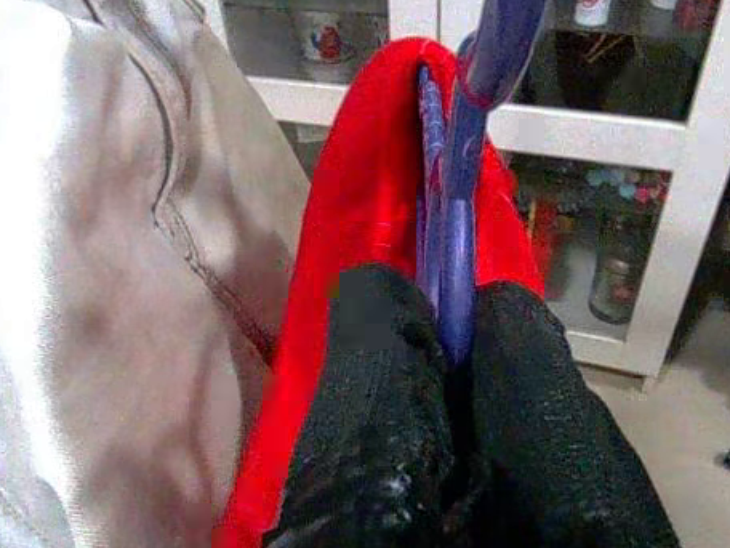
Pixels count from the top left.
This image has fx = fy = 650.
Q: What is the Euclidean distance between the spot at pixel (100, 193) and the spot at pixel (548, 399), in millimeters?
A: 163
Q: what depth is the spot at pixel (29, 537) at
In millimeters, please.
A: 216
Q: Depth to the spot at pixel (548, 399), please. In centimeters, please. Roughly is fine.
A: 7
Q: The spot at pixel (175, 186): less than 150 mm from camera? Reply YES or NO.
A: NO
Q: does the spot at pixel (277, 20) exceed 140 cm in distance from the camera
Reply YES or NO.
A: NO
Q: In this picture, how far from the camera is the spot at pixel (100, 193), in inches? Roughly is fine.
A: 8
